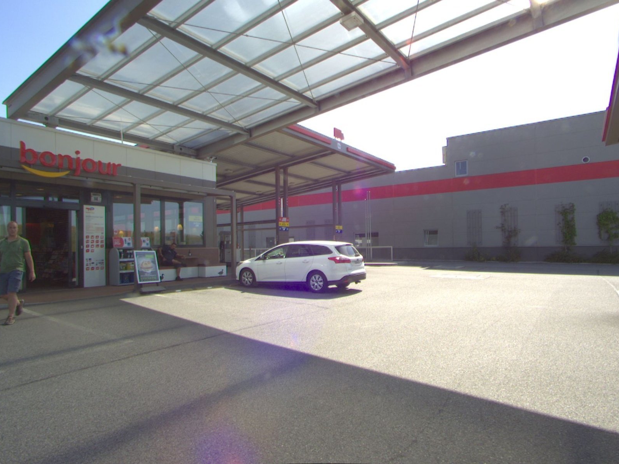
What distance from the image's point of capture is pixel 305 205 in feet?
121

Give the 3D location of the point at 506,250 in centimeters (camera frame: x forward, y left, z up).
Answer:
(2613, -1384, -124)

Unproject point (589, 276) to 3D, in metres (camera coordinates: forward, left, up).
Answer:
(16.09, -12.22, -1.87)

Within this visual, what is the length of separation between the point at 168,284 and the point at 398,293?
23.5 feet

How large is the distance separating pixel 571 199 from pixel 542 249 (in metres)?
3.56

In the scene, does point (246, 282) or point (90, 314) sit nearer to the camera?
point (90, 314)

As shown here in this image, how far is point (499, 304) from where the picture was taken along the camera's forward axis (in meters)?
9.10

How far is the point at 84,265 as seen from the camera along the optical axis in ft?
37.4

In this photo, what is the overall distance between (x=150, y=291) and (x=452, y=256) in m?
23.4

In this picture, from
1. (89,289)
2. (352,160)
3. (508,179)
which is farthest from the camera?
(508,179)

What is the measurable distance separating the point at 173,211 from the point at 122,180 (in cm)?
1027

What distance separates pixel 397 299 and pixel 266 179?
715 inches

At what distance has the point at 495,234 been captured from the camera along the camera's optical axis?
87.6 feet

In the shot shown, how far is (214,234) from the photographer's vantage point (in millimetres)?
15366

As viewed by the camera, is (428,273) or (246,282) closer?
(246,282)

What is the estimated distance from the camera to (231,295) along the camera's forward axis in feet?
34.2

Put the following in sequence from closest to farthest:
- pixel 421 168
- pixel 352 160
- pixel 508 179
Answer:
pixel 352 160 < pixel 508 179 < pixel 421 168

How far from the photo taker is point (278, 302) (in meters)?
9.42

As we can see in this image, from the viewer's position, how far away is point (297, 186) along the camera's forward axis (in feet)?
97.0

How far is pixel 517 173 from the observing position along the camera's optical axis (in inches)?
1021

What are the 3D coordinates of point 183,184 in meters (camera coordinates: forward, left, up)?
(12.44, 4.03, 1.48)

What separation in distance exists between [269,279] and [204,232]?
435 cm

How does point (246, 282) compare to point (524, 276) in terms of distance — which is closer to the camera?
point (246, 282)
